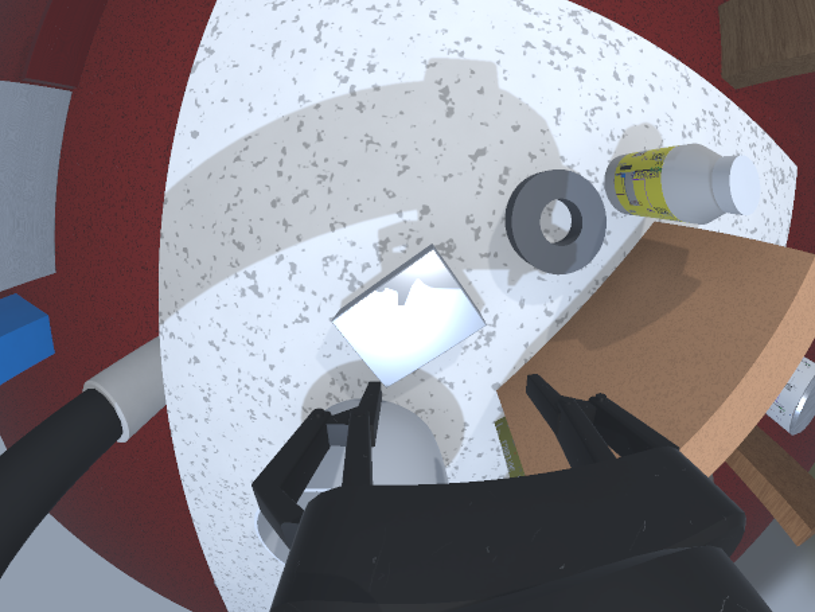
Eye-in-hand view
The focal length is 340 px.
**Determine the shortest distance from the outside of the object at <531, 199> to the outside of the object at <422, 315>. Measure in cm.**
5 centimeters

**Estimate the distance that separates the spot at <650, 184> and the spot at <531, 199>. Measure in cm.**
8 centimeters

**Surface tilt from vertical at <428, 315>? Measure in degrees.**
90°

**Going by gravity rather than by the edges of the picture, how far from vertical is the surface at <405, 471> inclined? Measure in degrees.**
1°

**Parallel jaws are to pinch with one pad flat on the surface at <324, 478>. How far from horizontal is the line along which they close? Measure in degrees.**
0°

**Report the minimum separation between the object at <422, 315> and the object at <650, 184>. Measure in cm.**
13 centimeters

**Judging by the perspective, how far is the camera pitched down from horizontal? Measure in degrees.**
73°

